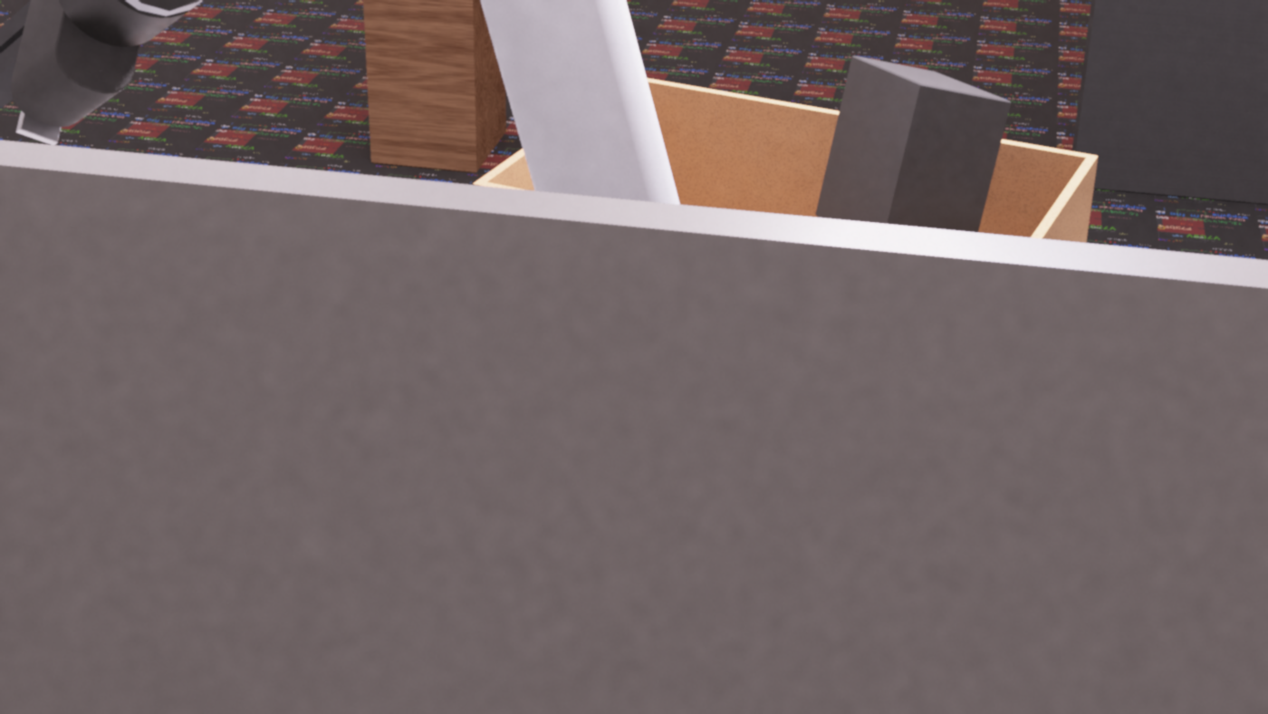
spatial distance the box @ (911, 149) to point (1083, 229) ... 0.166 m
sensor-to-box @ (911, 149) distance ... 1.014 m
which farther point (1091, 693) vs point (730, 174) ... Point (730, 174)
point (1011, 222) depth estimate ... 1.153 m
point (748, 153) depth estimate ... 1.209 m
